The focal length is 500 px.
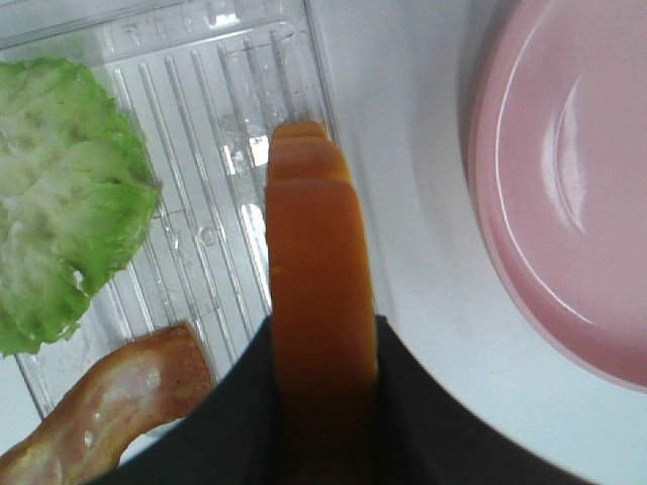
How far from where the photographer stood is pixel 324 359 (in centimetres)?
8.5

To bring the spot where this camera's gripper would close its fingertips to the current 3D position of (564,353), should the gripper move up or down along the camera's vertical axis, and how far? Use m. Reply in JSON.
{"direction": "down", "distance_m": 0.023}

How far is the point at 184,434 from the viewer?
71mm

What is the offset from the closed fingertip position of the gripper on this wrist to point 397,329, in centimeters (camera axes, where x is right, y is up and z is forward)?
(3.6, -2.0, 11.5)

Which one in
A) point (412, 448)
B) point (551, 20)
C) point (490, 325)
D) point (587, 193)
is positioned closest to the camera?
point (412, 448)

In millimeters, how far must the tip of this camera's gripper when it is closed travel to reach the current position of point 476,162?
108

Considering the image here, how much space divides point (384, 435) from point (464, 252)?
149 millimetres

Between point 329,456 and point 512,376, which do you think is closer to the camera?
point 329,456

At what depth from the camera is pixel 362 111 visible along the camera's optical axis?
0.696 ft

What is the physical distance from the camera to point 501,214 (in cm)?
21.0

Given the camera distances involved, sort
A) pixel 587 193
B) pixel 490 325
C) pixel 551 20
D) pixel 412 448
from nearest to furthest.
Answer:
1. pixel 412 448
2. pixel 551 20
3. pixel 587 193
4. pixel 490 325

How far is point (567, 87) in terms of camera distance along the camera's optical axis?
20.4 cm

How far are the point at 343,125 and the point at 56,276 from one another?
132 millimetres

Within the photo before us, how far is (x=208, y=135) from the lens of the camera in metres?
0.21

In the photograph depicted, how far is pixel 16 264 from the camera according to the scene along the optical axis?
7.37 inches

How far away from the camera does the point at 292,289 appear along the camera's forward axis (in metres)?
0.09

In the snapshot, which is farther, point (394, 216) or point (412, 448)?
point (394, 216)

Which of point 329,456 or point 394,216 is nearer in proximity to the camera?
point 329,456

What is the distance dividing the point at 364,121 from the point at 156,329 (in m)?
0.14

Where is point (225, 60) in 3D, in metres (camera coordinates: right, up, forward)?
(-0.039, 0.066, 0.206)

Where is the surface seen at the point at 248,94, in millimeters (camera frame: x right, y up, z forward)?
(-31, 53, 209)

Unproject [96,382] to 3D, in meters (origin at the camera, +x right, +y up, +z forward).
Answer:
(-0.096, -0.069, 0.215)

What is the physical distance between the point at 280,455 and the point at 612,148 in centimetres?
19.2

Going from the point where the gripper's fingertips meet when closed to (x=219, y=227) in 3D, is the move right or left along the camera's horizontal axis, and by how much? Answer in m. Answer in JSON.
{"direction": "left", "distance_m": 0.046}

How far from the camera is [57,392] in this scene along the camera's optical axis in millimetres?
242

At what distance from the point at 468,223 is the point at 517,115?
0.166 ft

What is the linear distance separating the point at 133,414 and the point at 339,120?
16.2 cm
